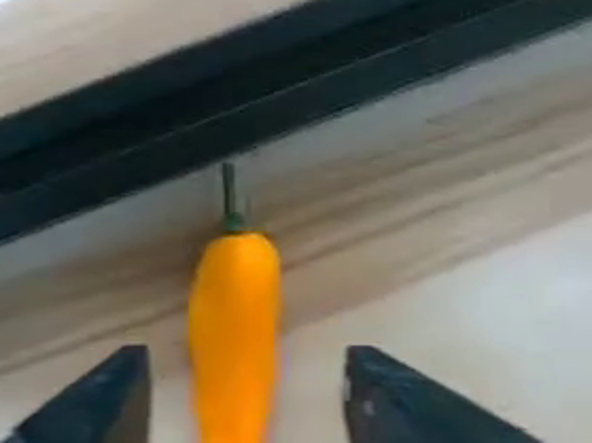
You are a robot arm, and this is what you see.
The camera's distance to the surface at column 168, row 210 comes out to 14 centimetres.
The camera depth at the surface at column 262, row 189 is 14 centimetres.
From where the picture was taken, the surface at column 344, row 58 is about 13 centimetres away.
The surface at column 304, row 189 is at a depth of 14 centimetres.
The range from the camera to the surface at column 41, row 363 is 13 centimetres.
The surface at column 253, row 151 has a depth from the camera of 14 centimetres.
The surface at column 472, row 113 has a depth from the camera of 15 centimetres.
